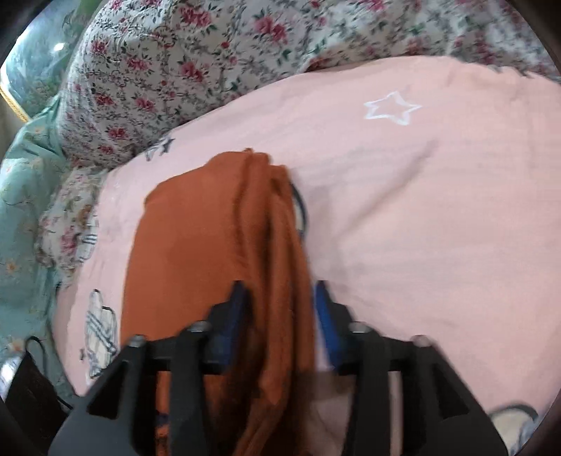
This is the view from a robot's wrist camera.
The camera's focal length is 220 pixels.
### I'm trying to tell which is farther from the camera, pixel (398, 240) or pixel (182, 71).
pixel (182, 71)

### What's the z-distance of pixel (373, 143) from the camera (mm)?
156 mm

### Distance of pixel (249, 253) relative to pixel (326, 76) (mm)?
242 mm

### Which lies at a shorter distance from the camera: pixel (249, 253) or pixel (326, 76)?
pixel (249, 253)

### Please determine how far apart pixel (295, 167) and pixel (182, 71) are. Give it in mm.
262 mm

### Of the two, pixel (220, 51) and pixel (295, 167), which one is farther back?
pixel (220, 51)

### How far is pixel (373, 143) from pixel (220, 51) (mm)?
252 mm

